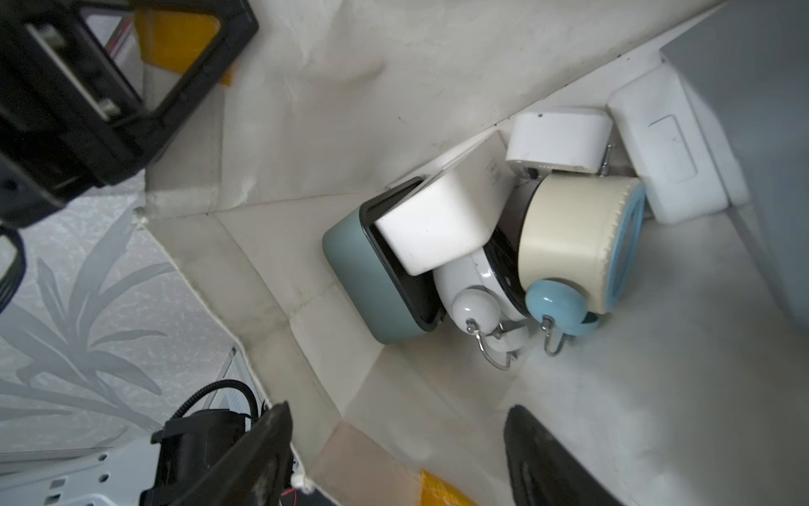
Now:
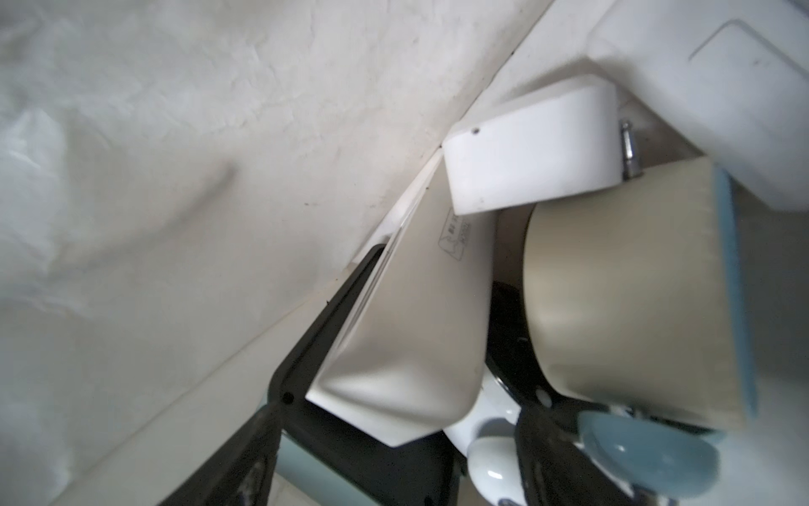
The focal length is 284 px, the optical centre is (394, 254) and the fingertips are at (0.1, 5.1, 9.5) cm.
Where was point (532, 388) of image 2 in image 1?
[503, 275]
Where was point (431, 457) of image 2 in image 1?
[427, 302]
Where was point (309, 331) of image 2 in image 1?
[376, 197]
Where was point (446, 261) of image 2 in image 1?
[484, 181]
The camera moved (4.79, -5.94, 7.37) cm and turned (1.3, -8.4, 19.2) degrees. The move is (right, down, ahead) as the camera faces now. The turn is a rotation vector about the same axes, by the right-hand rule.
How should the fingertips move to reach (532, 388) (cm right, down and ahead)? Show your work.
In image 1: (503, 275)
Lens distortion: small
Corrected for the turn = (503, 275) rotated by (-1.3, 8.4, -19.2) degrees = (555, 236)
Disparity in y = 236 - 388 = -152 px
Pixels from centre = 236 - 254 = -18 px
Depth = (focal length × move down - pixels from centre × move ahead) / disparity = (284 × (-5.94) - (-18) × 7.37) / (-152) = (-1686.96 - (-132.66)) / (-152) = -1554.3 / (-152) = 10.2 cm
Right of the camera ≈ 5.0 cm
Down from the camera ≈ 4.5 cm
Offset = (right, down, depth) - fingertips = (5.0, 4.5, 10.2) - (0.1, 5.1, 9.5) = (4.9, -0.6, 0.7) cm
Would the fingertips close on that exact spot? maybe
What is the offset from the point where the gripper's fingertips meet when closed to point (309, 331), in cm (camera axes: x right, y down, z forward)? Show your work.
In image 1: (376, 197)
Lens distortion: small, but non-square pixels can throw off triangulation
Depth by eye ≈ 13.8 cm
Right of the camera ≈ -4.2 cm
Down from the camera ≈ 3.5 cm
Offset = (right, down, depth) - fingertips = (-4.2, 3.5, 13.8) - (0.1, 5.1, 9.5) = (-4.3, -1.6, 4.3) cm
Would the fingertips close on that exact spot? no
